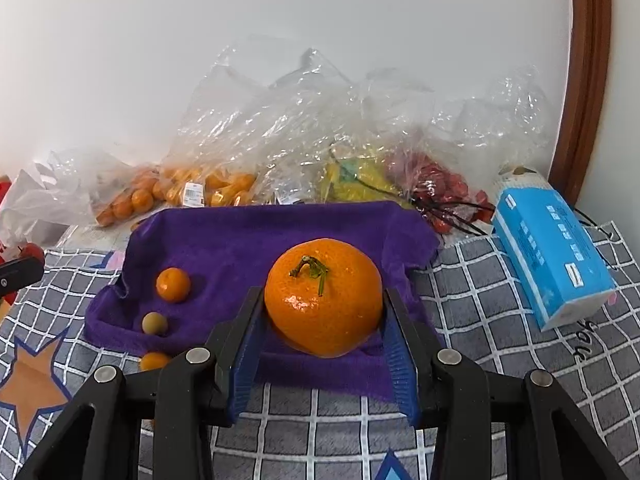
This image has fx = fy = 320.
**Question:** If a finger tracing straight across the picture must touch the mandarin at (323, 303) before the blue tissue pack, does it start from the right or left?
**Answer:** Left.

**Question:** If the camera wanted to lean toward the blue tissue pack, which way would it lean, right or left?
**Answer:** Right.

